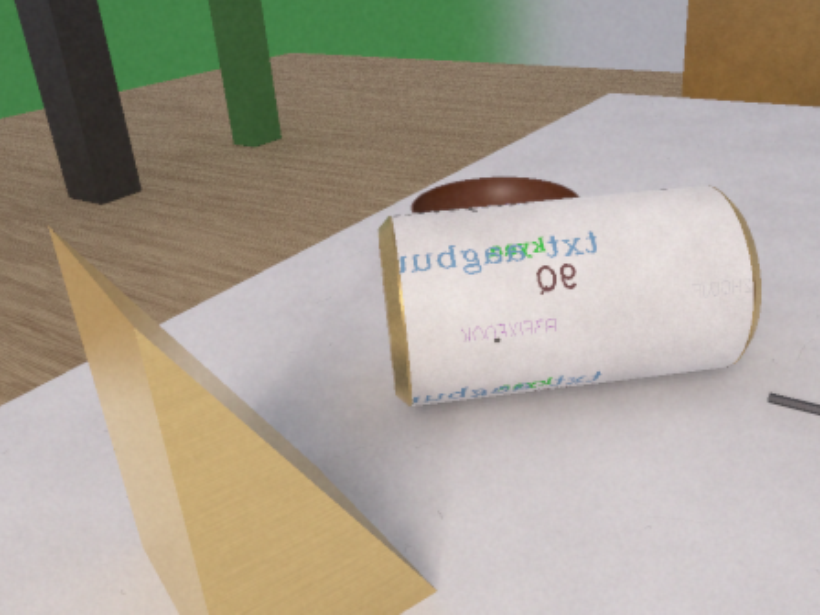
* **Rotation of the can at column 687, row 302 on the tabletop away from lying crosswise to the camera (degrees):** 5°
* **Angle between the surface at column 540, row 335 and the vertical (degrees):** 4°
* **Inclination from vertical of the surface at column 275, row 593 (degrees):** 0°
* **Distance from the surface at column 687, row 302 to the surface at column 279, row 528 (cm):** 14.7 centimeters
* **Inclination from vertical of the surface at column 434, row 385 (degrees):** 24°
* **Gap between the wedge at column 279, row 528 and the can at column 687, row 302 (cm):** 3.5 centimeters
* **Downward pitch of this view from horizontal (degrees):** 26°
